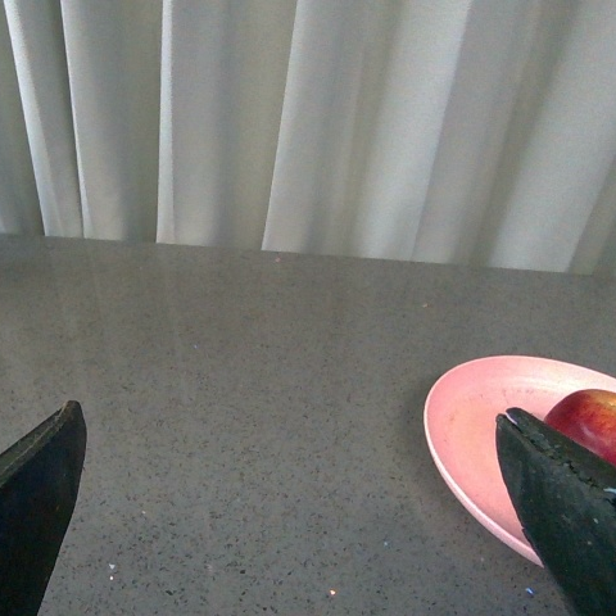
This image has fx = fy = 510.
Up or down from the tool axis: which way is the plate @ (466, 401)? down
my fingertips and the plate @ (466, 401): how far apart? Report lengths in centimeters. 40.4
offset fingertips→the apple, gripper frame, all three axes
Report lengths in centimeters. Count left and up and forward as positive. [-24.1, -16.4, 18.2]
